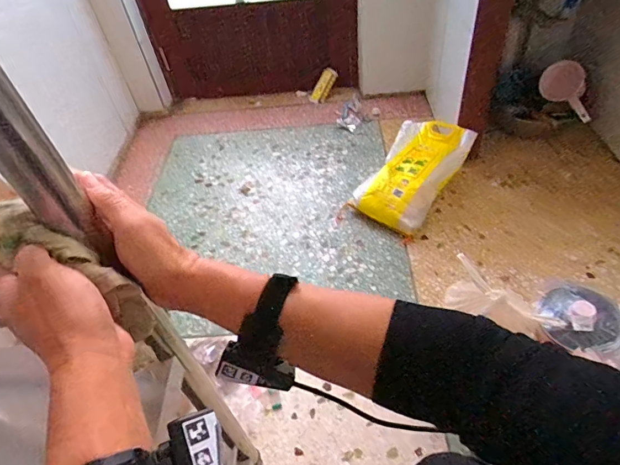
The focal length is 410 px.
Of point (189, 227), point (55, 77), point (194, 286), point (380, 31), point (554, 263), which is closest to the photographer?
point (194, 286)

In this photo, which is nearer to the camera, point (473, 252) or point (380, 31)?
point (473, 252)

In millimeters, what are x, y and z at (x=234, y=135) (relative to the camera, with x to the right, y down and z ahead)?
(-311, -401, 1717)

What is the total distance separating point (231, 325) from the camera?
357 millimetres

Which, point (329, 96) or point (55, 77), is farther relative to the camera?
point (329, 96)

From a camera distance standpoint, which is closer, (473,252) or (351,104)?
(473,252)

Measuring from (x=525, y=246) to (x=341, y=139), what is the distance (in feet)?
2.582

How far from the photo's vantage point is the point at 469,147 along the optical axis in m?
1.363

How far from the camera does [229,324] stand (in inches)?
14.05

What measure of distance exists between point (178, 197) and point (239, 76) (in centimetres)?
71.6

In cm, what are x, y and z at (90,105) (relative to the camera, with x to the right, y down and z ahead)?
(-83.9, -48.7, 161.5)

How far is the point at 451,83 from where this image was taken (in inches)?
58.67

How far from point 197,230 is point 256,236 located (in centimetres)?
20.9

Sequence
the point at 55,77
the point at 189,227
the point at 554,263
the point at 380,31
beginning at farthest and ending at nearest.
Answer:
the point at 380,31
the point at 55,77
the point at 189,227
the point at 554,263

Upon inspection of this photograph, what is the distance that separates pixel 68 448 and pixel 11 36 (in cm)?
162.0

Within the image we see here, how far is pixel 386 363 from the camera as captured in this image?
36.1cm

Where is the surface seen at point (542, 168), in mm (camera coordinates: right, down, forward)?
(775, -212, 1339)

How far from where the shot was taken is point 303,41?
1.773 m

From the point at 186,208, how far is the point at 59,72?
0.693m

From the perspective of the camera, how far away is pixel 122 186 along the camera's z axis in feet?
5.168

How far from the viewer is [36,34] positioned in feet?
4.706

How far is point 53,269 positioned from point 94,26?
1.620 m

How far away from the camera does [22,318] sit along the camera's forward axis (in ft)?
0.931
